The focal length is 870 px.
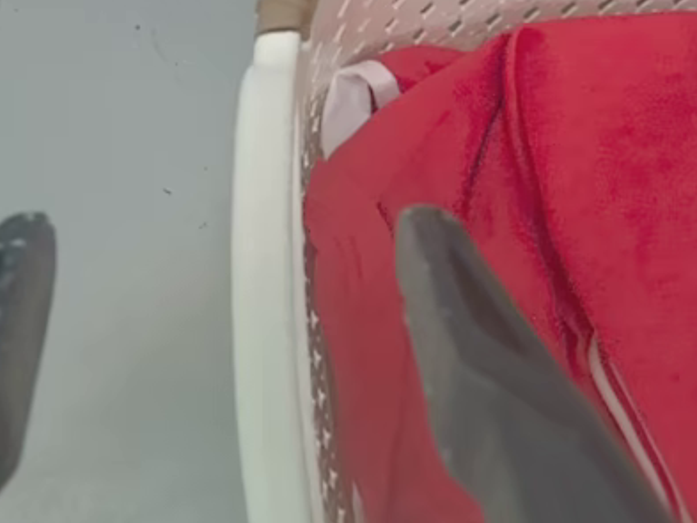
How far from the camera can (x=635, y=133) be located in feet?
0.943

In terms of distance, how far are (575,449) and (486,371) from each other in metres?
0.011

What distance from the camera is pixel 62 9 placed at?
0.341 meters

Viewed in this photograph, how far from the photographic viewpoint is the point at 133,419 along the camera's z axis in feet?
1.080

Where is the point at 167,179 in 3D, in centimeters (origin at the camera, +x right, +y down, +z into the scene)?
(-7.2, -3.3, 33.8)

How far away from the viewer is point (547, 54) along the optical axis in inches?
11.30

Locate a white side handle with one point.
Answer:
[274, 367]

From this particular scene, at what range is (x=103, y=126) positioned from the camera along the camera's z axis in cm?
33.9

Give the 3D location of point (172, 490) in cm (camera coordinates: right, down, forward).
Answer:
(-6.6, 8.4, 32.8)

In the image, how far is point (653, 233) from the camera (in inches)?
11.02

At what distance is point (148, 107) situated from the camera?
339 mm

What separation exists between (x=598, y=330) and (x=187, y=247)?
0.498ft

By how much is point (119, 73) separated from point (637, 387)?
22.1 centimetres

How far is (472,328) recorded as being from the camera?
0.086 metres

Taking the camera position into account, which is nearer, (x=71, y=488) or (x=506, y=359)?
(x=506, y=359)

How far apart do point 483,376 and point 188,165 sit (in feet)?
0.897
